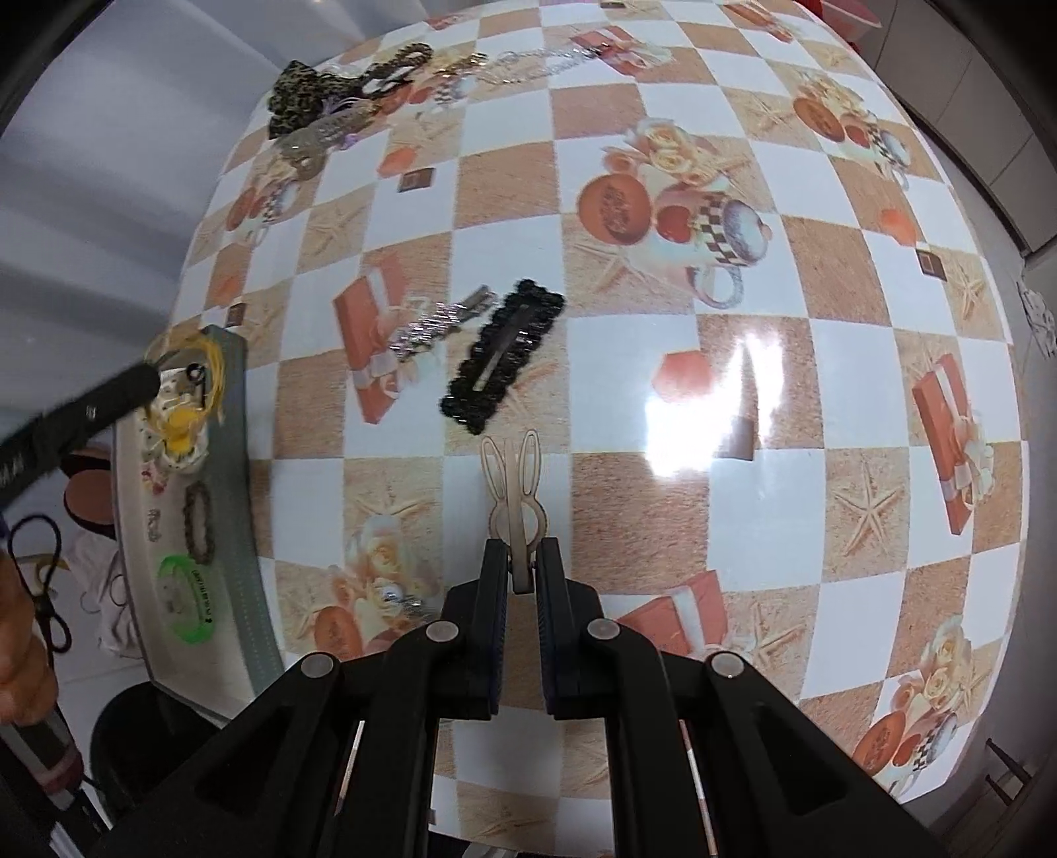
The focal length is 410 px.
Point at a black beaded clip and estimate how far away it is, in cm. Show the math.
Pixel: (515, 329)
Edges: (455, 420), (543, 287)
Apparent size = √((543 − 455)² + (420 − 287)²) = 159 px
Physical size ≈ 7.9 cm
Depth = focal length × physical size / apparent size = 410 × 7.9 / 159 = 20.4 cm
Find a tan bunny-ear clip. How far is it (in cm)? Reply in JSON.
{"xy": [512, 478], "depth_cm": 13.4}
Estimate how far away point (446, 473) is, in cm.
20.2
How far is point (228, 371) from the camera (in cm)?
23.1
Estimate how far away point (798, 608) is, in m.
0.153
